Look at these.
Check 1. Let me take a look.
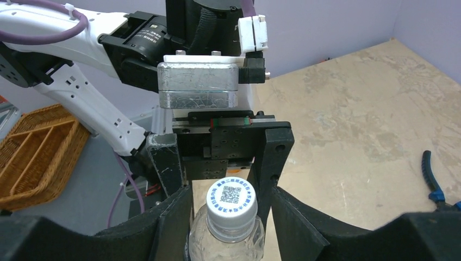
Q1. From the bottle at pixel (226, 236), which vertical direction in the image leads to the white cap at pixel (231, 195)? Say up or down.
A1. up

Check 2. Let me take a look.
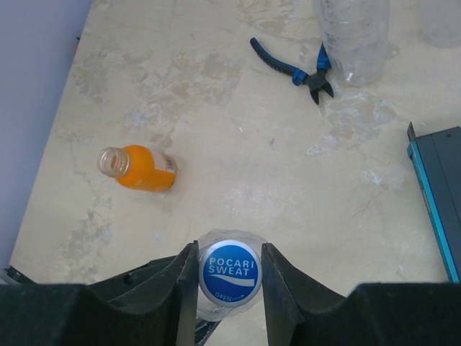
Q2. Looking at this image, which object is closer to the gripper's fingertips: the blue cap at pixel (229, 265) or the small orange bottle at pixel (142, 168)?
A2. blue cap

